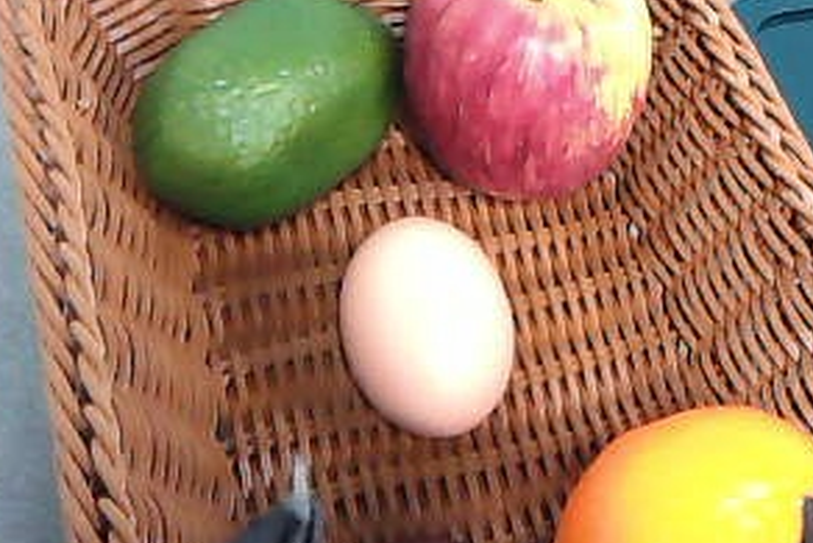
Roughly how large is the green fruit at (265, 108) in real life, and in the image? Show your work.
Physical size ≈ 7.8 cm
Edge pixels: (149, 186), (385, 28)
Apparent size = √((385 − 149)² + (186 − 28)²) = 284 px
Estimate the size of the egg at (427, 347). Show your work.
Physical size ≈ 5.6 cm
Edge pixels: (427, 218), (427, 435)
Apparent size = 435 − 218 = 217 px
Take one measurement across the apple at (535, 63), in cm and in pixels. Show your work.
Physical size ≈ 6.9 cm
Edge pixels: (404, 54), (651, 72)
Apparent size = √((651 − 404)² + (72 − 54)²) = 248 px
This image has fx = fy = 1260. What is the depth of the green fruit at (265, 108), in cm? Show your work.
Distance from the camera = focal length × physical size ÷ apparent size = 1260 × 7.8 ÷ 284 = 34.6 cm
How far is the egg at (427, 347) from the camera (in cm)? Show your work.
Distance from the camera = focal length × physical size ÷ apparent size = 1260 × 5.6 ÷ 217 = 32.5 cm
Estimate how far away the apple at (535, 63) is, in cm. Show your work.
Distance from the camera = focal length × physical size ÷ apparent size = 1260 × 6.9 ÷ 248 = 35.1 cm
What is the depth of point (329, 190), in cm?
37.6
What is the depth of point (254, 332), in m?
0.34
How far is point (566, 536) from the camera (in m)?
0.28
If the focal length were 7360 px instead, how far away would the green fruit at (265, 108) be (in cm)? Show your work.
Distance from the camera = focal length × physical size ÷ apparent size = 7360 × 7.8 ÷ 284 = 202.1 cm
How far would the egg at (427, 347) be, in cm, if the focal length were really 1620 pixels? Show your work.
Distance from the camera = focal length × physical size ÷ apparent size = 1620 × 5.6 ÷ 217 = 41.8 cm
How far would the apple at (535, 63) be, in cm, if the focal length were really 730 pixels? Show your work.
Distance from the camera = focal length × physical size ÷ apparent size = 730 × 6.9 ÷ 248 = 20.3 cm
